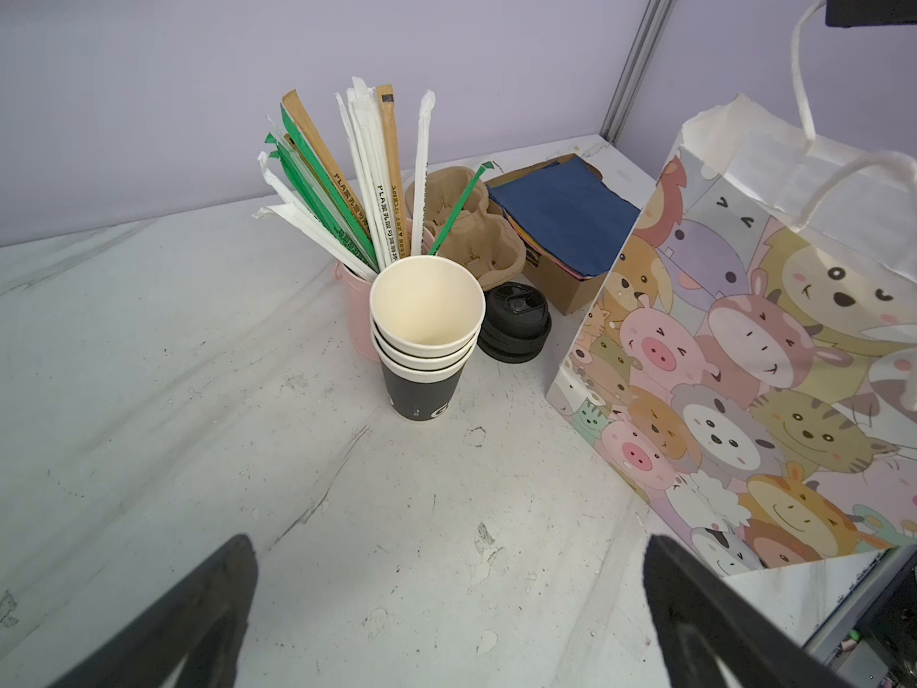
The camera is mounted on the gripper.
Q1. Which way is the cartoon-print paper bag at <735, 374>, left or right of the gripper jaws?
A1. right

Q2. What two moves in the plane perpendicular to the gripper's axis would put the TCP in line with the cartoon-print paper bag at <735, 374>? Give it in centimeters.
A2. 17.7 cm right, 4.1 cm down

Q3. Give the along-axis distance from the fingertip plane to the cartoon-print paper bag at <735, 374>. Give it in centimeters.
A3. about 14.6 cm

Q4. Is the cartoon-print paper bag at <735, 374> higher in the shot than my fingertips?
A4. yes

